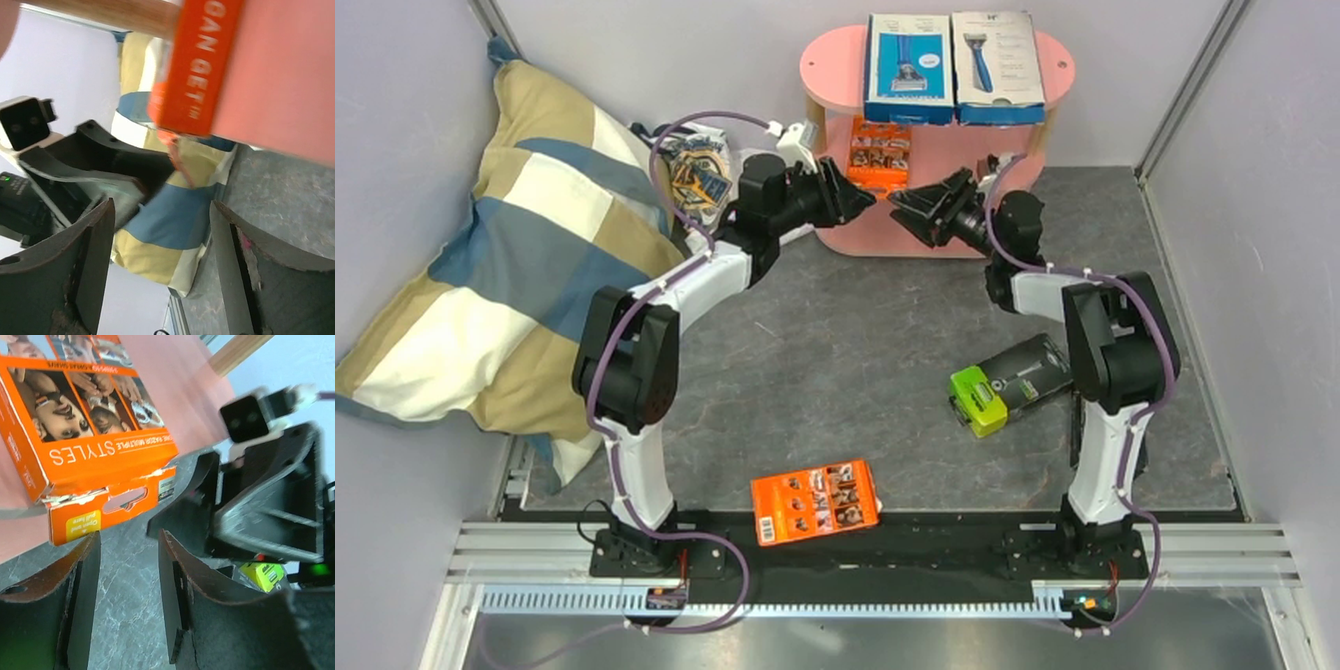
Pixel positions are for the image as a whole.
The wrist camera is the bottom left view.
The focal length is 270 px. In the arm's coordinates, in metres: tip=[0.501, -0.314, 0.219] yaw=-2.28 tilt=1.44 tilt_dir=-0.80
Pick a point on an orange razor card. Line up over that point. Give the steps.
Orange razor card: at (79, 426)
Spot straight below the gripper: (119, 542)
Error right in the picture ~ -0.044 m
Error up in the picture ~ 0.042 m
Picture right, in the arm's axes = (cos(yaw), sin(yaw)) = (cos(-2.28), sin(-2.28)) = (-0.651, -0.759)
Picture up, in the arm's axes = (-sin(yaw), cos(yaw)) = (0.759, -0.651)
Move = error right * picture right + error up * picture up = -0.044 * (-0.651, -0.759) + 0.042 * (0.759, -0.651) = (0.061, 0.006) m
Goal = tip + move = (0.501, -0.314) + (0.061, 0.006) = (0.562, -0.308) m
Length of the move = sqrt(0.061**2 + 0.006**2) = 0.061 m
Already lined up (within 0.02 m)? 0.061 >= 0.02, so no
